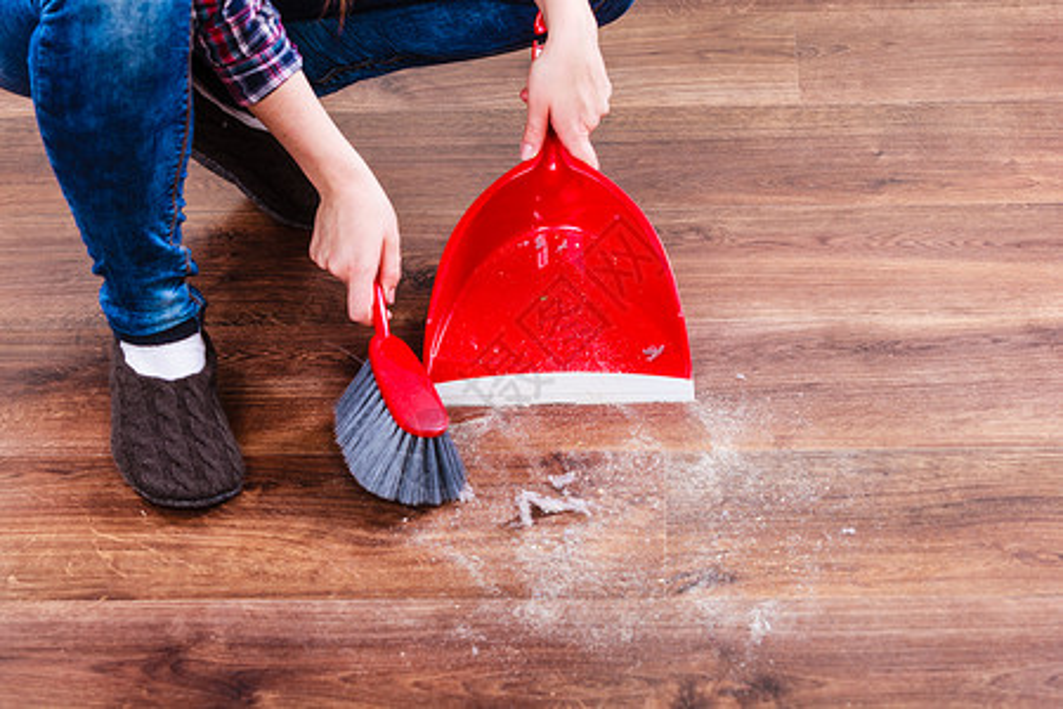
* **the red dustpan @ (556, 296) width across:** 0.21m
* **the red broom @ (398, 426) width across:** 0.09m
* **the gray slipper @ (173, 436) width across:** 0.10m
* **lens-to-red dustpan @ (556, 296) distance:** 1.37m
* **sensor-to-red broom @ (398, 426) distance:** 1.24m
